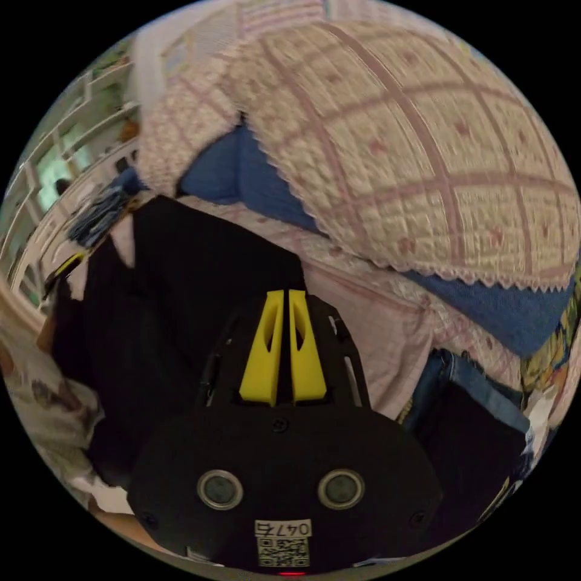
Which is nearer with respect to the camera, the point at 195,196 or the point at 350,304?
the point at 350,304

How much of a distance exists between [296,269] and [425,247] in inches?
8.92

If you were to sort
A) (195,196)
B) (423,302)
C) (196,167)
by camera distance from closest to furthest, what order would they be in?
(423,302)
(196,167)
(195,196)

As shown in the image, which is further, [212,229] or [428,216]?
[212,229]

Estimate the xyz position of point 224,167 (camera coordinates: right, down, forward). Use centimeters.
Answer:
(-20.0, -37.3, 39.9)

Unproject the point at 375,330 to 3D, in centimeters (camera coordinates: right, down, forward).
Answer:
(14.0, 6.1, 26.2)

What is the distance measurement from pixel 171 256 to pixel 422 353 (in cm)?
54.4

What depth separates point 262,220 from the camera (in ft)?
1.401

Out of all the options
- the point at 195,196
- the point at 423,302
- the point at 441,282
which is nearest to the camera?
the point at 441,282

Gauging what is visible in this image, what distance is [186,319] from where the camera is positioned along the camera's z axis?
272 millimetres

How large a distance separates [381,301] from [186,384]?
367 millimetres

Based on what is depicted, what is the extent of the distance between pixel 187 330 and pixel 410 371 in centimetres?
36.0

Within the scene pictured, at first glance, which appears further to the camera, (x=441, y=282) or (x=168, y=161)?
(x=168, y=161)

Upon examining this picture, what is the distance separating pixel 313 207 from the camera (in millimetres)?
284

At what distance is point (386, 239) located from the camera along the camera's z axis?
24.1 centimetres

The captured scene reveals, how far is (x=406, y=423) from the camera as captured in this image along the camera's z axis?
0.147 metres

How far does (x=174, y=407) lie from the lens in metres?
0.199

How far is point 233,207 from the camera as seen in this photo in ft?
1.578

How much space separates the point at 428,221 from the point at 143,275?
0.595 m

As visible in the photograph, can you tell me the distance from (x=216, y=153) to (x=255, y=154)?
0.190 meters

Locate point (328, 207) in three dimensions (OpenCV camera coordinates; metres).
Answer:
(0.063, -0.147, 0.266)

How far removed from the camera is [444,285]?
0.220 meters

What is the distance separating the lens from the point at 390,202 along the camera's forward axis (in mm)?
205
